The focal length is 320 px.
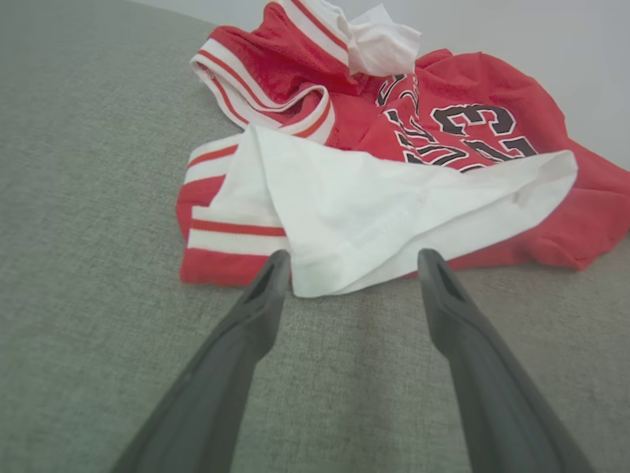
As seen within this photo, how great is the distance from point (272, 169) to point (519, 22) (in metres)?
0.507

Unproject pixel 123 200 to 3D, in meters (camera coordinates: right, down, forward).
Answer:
(-0.086, -0.016, 0.154)

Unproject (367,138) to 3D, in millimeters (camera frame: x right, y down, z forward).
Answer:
(33, -60, 198)

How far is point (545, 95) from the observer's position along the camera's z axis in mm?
283

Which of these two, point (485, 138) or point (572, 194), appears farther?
point (485, 138)

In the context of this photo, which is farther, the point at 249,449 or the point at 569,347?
the point at 569,347

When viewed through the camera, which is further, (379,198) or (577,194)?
(577,194)

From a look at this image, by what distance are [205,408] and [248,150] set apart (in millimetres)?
98

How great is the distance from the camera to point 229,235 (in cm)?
12.6

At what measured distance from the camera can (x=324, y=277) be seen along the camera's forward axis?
0.131 m

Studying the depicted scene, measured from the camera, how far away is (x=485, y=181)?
0.126 m

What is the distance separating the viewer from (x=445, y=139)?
0.810 ft

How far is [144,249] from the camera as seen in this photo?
0.140 m

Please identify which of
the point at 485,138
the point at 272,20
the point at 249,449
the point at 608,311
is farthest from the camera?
the point at 485,138

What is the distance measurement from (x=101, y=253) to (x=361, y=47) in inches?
8.53

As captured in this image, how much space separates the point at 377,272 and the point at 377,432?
6.0cm

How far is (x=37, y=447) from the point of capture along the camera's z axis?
95 millimetres

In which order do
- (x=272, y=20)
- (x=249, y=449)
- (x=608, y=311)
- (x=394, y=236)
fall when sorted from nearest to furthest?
(x=249, y=449) → (x=394, y=236) → (x=608, y=311) → (x=272, y=20)

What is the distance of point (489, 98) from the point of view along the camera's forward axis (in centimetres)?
29.0

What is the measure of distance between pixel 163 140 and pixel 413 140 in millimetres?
161

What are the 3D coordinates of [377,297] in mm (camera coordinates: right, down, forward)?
(29, 28, 143)

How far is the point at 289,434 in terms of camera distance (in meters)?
0.107

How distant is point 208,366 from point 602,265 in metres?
0.248
